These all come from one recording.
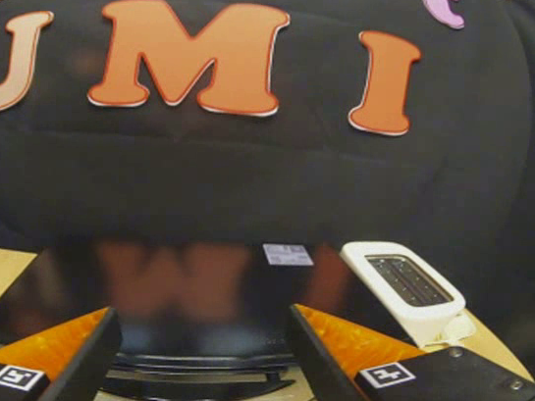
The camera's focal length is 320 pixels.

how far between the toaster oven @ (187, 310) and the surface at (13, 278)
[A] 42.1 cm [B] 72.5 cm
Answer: [A] 42.1 cm
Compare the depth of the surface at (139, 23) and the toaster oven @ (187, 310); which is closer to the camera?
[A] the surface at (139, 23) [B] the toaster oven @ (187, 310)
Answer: [B] the toaster oven @ (187, 310)
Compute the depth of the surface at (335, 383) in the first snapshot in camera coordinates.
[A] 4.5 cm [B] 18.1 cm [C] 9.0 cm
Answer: [C] 9.0 cm
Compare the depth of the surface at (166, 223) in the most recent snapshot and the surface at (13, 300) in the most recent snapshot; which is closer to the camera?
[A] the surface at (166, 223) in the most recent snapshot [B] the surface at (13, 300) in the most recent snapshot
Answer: [B] the surface at (13, 300) in the most recent snapshot
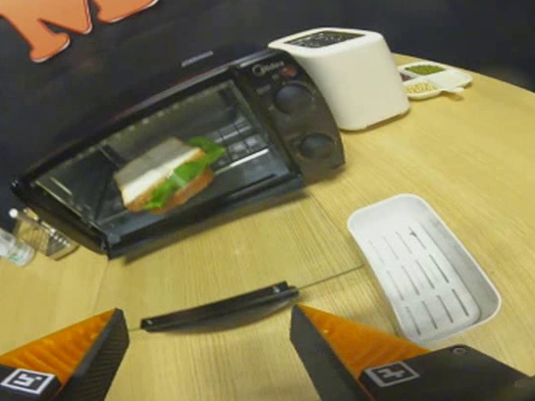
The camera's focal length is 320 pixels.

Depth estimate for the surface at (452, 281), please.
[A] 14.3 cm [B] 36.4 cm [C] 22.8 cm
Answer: [C] 22.8 cm
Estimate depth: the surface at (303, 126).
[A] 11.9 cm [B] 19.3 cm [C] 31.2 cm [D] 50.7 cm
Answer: [C] 31.2 cm
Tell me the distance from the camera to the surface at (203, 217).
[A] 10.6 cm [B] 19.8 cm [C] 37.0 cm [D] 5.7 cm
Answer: [C] 37.0 cm
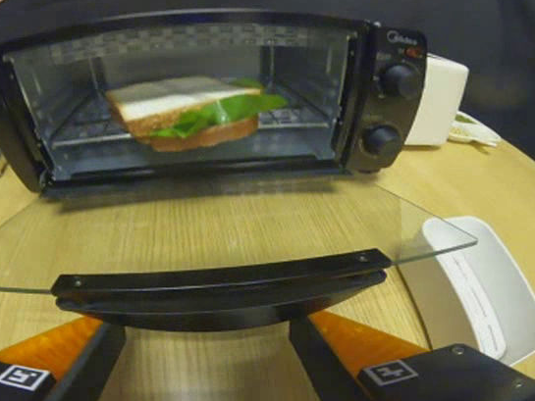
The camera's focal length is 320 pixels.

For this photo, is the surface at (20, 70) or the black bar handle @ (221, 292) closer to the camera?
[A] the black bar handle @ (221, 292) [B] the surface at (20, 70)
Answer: [A] the black bar handle @ (221, 292)
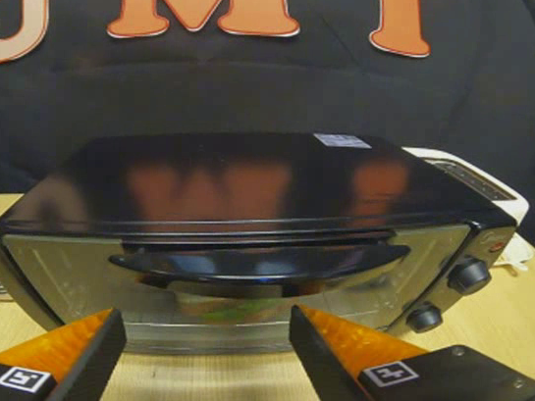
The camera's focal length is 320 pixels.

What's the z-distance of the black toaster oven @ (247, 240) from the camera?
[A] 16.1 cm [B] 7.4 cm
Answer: [A] 16.1 cm
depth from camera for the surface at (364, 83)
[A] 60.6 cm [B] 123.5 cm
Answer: [A] 60.6 cm
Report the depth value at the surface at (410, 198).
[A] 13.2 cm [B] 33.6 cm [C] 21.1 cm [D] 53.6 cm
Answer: [C] 21.1 cm
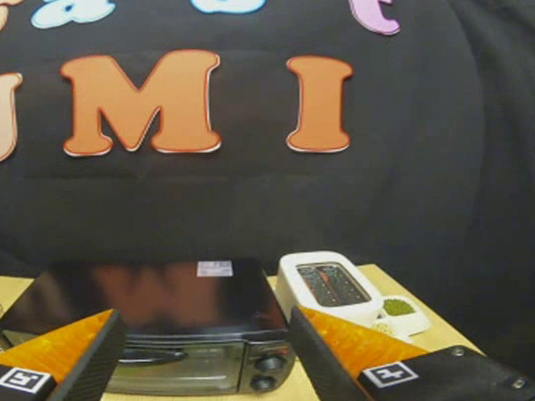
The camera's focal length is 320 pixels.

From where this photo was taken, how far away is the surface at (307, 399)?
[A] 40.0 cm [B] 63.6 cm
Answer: [A] 40.0 cm
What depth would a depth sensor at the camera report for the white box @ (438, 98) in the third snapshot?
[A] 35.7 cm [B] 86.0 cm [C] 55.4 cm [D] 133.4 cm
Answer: [A] 35.7 cm
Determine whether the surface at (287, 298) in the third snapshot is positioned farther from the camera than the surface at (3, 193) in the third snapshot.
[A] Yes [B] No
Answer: [B] No
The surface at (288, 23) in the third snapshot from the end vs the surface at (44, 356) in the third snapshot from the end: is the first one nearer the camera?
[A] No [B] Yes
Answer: [A] No
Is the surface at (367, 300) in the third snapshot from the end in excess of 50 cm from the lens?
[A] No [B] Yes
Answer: [A] No
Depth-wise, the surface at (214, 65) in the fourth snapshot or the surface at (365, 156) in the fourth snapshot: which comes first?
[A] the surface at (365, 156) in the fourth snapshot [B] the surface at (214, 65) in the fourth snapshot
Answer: [A] the surface at (365, 156) in the fourth snapshot
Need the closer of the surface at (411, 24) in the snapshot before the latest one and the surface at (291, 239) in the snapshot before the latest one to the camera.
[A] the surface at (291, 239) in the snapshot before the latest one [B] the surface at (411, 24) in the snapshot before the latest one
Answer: [A] the surface at (291, 239) in the snapshot before the latest one
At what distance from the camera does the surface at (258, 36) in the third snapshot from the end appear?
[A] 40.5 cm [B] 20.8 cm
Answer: [B] 20.8 cm
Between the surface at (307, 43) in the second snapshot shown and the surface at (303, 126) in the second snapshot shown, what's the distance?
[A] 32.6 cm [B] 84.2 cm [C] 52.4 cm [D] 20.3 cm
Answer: [D] 20.3 cm
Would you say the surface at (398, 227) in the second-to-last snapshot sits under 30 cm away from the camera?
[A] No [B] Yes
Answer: [B] Yes
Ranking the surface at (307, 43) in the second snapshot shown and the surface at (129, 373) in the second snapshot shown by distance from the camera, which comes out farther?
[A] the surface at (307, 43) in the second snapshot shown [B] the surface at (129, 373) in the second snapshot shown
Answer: [A] the surface at (307, 43) in the second snapshot shown
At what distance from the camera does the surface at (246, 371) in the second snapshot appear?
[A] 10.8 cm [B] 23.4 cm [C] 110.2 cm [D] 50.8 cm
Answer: [B] 23.4 cm
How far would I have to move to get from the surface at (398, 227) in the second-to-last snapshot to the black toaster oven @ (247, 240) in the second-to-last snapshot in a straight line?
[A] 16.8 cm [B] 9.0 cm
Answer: [B] 9.0 cm
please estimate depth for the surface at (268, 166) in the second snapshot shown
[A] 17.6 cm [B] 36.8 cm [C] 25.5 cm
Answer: [B] 36.8 cm
